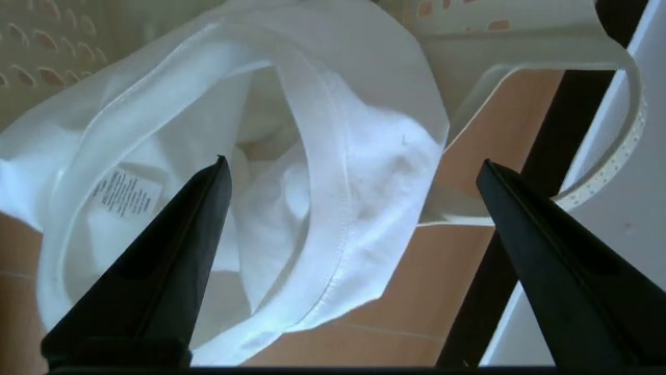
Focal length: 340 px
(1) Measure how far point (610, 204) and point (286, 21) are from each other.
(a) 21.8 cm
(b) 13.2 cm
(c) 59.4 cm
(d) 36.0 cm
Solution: (c)
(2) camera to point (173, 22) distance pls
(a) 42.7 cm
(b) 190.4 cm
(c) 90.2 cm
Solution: (a)
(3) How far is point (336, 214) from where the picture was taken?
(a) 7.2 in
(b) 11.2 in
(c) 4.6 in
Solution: (a)
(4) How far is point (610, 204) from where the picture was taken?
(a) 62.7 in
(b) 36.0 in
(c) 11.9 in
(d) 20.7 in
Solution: (d)
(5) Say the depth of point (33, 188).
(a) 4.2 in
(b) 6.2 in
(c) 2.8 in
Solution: (b)
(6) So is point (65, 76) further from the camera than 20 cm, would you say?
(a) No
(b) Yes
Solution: (b)
